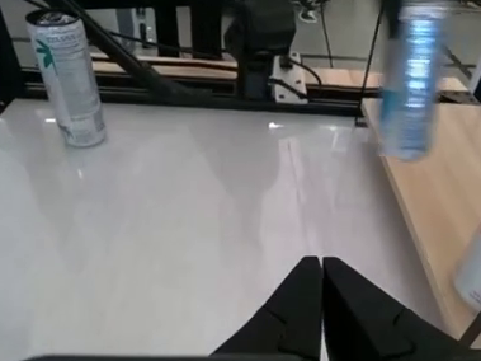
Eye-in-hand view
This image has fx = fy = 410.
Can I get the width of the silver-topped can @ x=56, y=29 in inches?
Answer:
roughly 2.2 in
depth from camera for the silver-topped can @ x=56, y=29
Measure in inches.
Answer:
roughly 16.9 in
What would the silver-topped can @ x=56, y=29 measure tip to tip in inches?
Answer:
roughly 6.2 in
